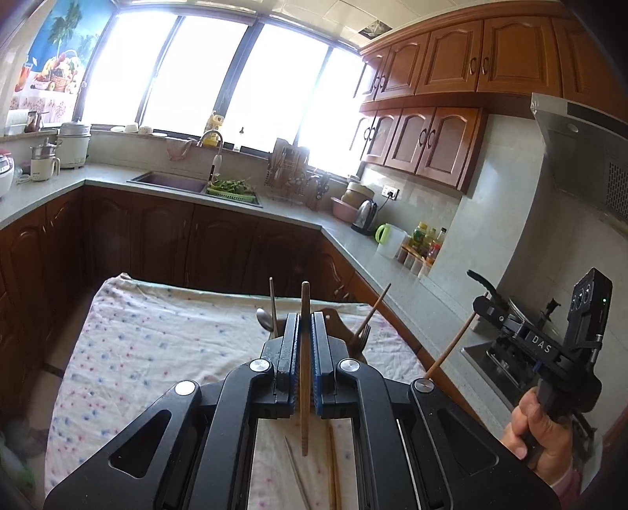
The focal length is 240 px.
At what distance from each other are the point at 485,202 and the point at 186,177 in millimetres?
1724

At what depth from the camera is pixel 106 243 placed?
3.460 feet

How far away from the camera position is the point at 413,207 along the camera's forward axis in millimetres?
1446

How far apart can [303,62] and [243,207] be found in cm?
141.1

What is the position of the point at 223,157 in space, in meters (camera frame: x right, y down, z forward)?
(-0.548, -0.701, 1.529)

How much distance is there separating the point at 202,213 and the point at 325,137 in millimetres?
1267

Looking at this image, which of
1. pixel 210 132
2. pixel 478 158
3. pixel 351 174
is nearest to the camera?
pixel 478 158

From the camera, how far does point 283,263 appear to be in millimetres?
1427

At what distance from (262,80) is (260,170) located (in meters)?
0.78

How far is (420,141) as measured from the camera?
105.6cm

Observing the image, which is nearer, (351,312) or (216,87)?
(351,312)

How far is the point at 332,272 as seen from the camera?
3.875ft

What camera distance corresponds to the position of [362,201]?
1.64m

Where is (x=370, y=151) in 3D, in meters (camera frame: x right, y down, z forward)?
(0.470, -0.728, 1.502)

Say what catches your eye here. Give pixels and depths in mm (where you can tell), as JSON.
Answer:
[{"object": "white dotted cloth", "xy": [149, 337], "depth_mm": 373}, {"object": "kettle", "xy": [365, 216], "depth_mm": 1501}, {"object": "wooden chopstick", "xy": [304, 369]}, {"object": "fork", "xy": [363, 337], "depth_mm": 353}, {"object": "spoon", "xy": [265, 319], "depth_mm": 305}, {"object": "sink", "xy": [173, 183]}]

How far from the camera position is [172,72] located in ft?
4.21

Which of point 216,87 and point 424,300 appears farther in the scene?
point 216,87

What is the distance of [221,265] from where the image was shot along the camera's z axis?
133.2cm
